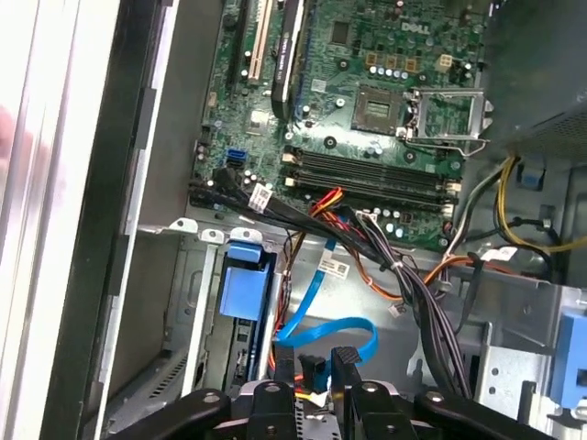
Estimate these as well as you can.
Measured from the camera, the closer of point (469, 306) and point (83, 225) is point (83, 225).
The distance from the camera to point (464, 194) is 0.343 metres.
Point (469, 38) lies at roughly 0.340 metres from the camera.
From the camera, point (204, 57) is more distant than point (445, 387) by 0.088 metres.
